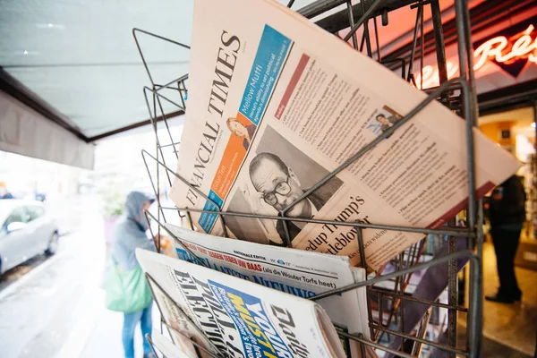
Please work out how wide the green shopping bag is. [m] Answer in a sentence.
The true width of the green shopping bag is 0.40 m.
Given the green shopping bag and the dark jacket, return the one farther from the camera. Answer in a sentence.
Measured from the camera, the farther of the green shopping bag and the dark jacket is the dark jacket.
